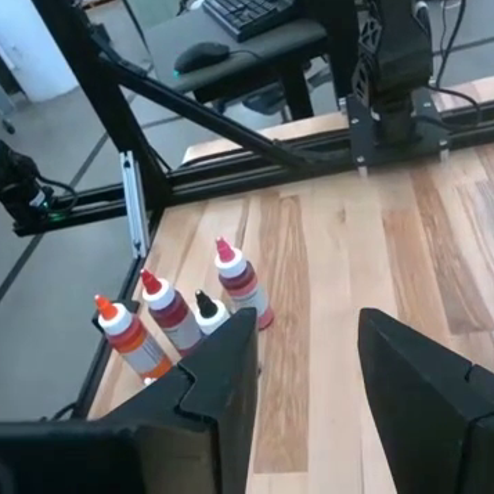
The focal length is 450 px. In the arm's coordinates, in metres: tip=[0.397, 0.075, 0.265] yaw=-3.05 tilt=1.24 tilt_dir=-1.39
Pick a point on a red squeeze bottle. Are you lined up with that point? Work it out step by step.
Red squeeze bottle: pixel (238, 277)
Going straight down, the gripper lands: below the image
Gap right in the image ~ -0.088 m
Gap up in the image ~ 0.233 m
Image right, in the arm's axes = (cos(yaw), sin(yaw)) = (cos(-3.05), sin(-3.05)) = (-0.996, -0.091)
Image up, in the arm's axes = (-sin(yaw), cos(yaw)) = (0.091, -0.996)
Move = gap right * image right + gap up * image up = -0.088 * (-0.996, -0.091) + 0.233 * (0.091, -0.996) = (0.109, -0.224) m
New position = tip + move = (0.397, 0.075) + (0.109, -0.224) = (0.506, -0.149) m
Length of the move = sqrt(0.109**2 + (-0.224)**2) = 0.249 m
Lined up (within 0.02 m)? 0.249 >= 0.02, so no
